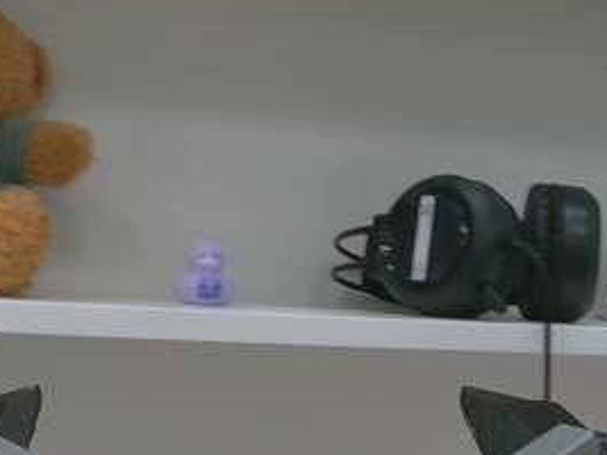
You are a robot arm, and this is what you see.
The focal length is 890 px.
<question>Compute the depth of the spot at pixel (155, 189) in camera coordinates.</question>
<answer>around 751 mm</answer>
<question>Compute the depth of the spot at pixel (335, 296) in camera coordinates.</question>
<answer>around 797 mm</answer>
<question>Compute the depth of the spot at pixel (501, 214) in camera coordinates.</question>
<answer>around 607 mm</answer>
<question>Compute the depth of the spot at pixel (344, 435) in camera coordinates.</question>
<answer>around 788 mm</answer>
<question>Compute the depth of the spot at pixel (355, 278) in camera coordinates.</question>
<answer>around 761 mm</answer>
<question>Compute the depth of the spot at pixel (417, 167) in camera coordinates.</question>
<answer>around 825 mm</answer>
